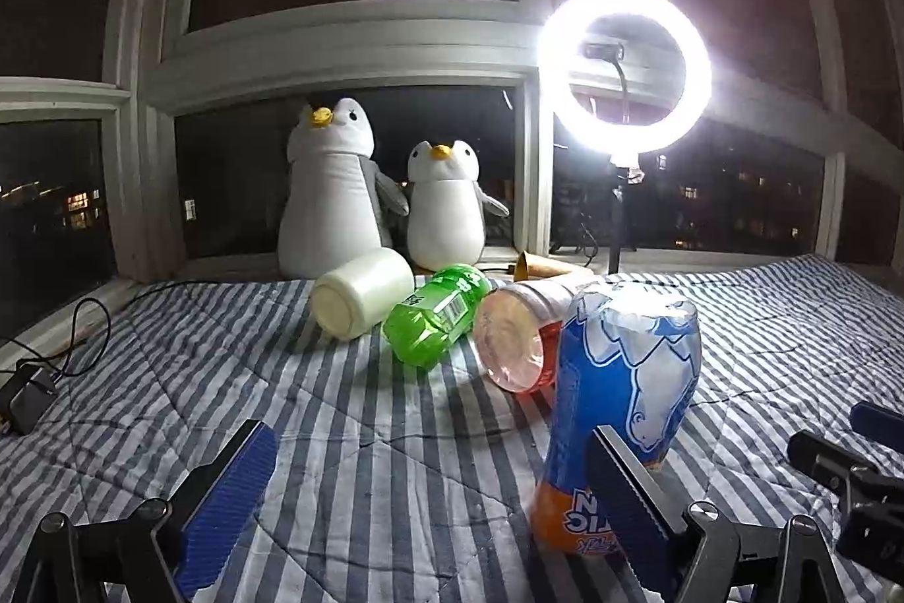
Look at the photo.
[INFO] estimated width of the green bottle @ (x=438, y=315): 5.8 centimeters.
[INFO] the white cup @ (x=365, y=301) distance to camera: 39.1 centimeters.
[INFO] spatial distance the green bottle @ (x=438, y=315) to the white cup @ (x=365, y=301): 8.9 centimeters.
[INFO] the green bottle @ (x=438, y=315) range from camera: 33.6 centimeters.
